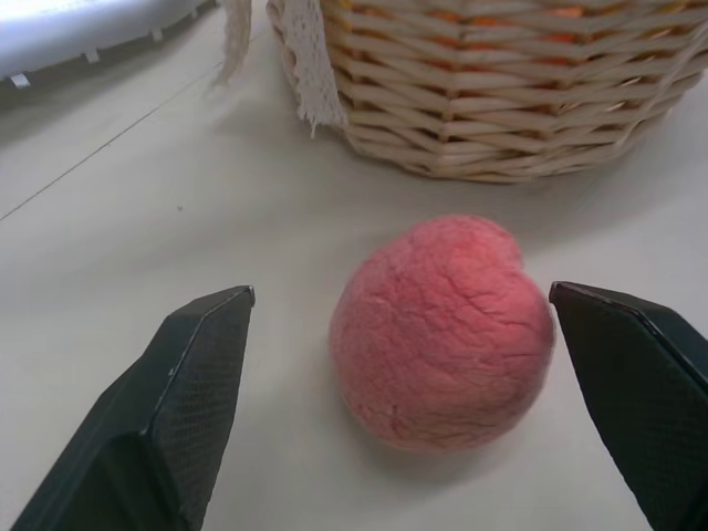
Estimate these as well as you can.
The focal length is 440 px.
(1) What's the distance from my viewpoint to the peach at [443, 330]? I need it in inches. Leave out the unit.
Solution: 3.6
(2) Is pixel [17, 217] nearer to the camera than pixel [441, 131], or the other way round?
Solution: pixel [441, 131]
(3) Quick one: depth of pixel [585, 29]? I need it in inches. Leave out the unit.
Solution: 4.9
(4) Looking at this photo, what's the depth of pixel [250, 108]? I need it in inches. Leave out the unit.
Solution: 8.8
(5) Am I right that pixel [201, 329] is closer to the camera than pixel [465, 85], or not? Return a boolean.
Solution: True
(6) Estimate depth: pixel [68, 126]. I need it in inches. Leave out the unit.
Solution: 8.8
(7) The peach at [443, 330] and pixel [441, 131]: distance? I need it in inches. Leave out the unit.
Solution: 3.7
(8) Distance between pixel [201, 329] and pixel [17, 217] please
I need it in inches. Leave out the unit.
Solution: 6.8
